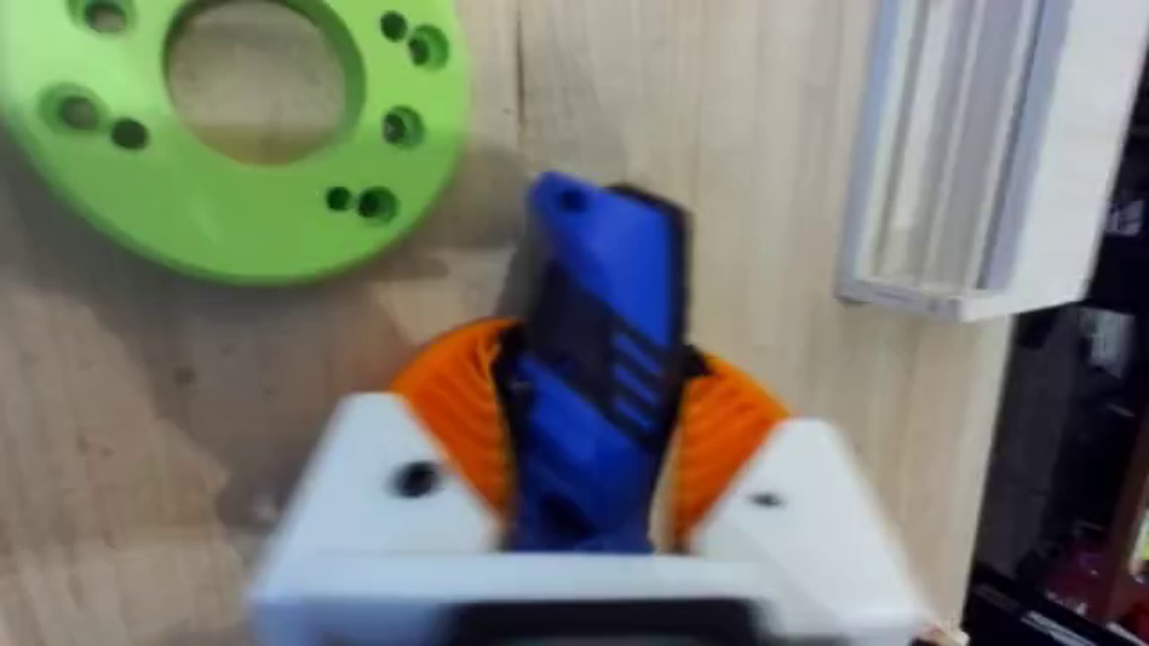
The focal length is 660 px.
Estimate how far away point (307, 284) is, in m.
0.164
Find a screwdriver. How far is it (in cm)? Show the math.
Location: (593, 359)
Opposite edges: (507, 356), (681, 386)
Span in the image = √((681 − 507)² + (386 − 356)²) = 177 px
Actual span ≈ 4.7 cm
Depth = focal length × actual span / span in the image = 660 × 4.7 / 177 = 17.5 cm
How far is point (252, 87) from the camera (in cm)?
14.6
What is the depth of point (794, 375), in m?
0.281
